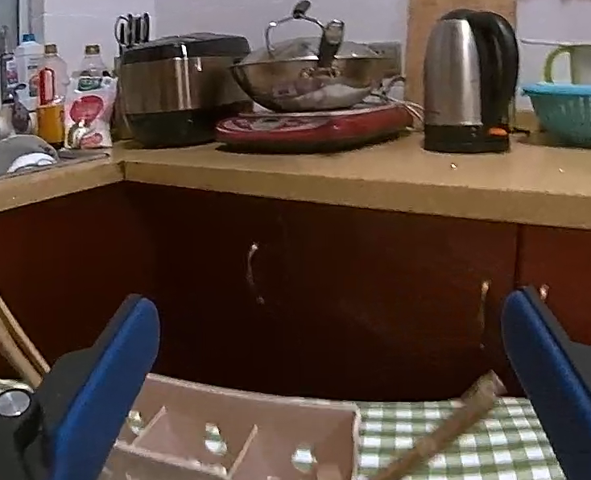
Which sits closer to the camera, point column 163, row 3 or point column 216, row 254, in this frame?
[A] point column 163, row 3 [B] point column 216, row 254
B
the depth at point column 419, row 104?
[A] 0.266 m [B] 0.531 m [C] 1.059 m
C
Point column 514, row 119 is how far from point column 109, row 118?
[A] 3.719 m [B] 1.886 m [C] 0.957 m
C
